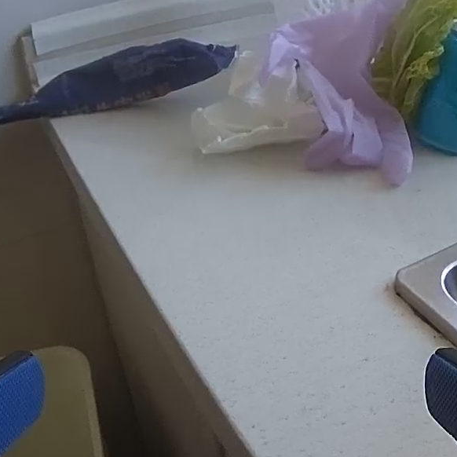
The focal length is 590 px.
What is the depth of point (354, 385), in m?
0.235
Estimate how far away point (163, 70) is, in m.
0.447
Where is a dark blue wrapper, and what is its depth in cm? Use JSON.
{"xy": [107, 80], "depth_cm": 46.1}
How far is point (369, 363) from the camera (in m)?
0.244
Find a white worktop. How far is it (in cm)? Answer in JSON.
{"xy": [275, 270], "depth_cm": 29.9}
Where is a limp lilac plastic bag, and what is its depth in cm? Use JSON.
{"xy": [352, 114], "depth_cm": 36.0}
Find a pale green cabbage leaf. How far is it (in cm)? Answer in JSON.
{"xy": [431, 32], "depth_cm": 35.4}
